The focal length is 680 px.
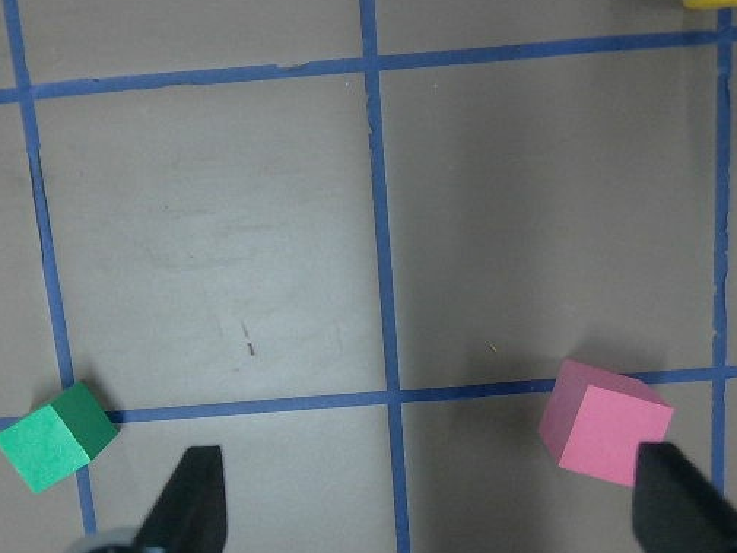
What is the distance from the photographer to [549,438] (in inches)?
18.70

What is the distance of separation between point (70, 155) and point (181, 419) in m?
0.20

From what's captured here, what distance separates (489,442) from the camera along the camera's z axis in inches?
19.85

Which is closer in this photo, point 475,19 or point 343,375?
point 475,19

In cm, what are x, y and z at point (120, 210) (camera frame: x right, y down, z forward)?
(-17.4, -4.6, 48.4)

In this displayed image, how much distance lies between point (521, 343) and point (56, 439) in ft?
1.07

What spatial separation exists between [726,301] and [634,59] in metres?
0.18

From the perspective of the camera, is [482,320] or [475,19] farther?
[482,320]

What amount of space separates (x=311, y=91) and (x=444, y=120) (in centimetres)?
9.3

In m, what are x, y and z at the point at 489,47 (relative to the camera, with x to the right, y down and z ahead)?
(0.082, -0.154, 0.461)

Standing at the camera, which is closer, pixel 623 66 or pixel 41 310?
pixel 623 66

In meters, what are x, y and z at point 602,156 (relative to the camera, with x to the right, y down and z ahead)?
(0.161, -0.083, 0.471)

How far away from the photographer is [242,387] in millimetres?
502

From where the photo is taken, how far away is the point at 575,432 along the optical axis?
438 millimetres

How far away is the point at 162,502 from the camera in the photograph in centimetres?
11.8

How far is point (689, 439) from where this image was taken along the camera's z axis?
50.1 cm

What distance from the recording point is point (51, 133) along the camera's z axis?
47.6 centimetres

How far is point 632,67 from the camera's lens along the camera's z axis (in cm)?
46.1

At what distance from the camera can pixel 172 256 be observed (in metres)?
0.49

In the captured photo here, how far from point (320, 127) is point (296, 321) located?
13.8 cm

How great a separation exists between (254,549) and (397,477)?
0.12 m
